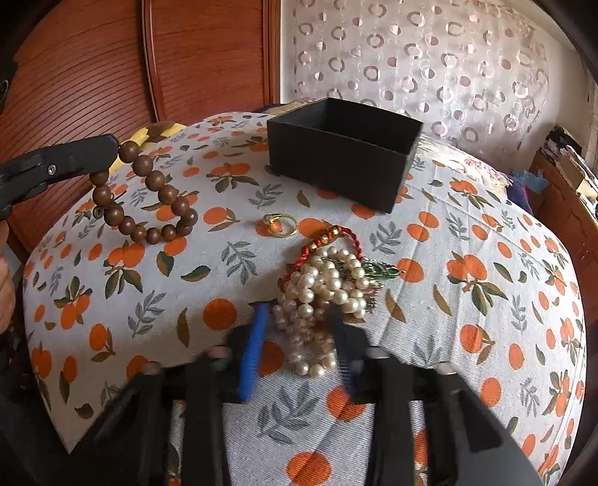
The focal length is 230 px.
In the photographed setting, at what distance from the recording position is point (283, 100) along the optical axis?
1.99 m

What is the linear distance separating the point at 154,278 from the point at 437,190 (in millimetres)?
279

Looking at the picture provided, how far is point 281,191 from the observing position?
7.99 inches

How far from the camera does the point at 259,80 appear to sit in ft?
3.29

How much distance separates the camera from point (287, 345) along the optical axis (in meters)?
0.12

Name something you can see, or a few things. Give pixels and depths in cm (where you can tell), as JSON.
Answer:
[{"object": "black box", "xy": [344, 150], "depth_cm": 16.3}, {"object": "wooden bead bracelet", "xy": [150, 198]}, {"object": "bed", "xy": [486, 299], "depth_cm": 12.9}, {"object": "pearl strand", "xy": [321, 299]}]

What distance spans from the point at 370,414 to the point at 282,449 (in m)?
0.05

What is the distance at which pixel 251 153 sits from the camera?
255 mm

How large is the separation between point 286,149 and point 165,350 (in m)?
0.18

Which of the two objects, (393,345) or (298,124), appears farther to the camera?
(298,124)

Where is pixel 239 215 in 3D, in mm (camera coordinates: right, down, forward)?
(-48, -30, 183)

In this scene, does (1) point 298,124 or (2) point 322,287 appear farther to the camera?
(1) point 298,124

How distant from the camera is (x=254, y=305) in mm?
133

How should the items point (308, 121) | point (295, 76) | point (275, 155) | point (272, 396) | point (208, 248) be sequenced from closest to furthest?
1. point (272, 396)
2. point (208, 248)
3. point (275, 155)
4. point (308, 121)
5. point (295, 76)

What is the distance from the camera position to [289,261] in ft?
0.50

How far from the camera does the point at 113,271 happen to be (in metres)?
0.14

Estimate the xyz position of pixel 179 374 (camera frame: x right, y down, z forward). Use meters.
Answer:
(-0.042, 0.044, 0.066)

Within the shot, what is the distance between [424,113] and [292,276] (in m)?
2.07
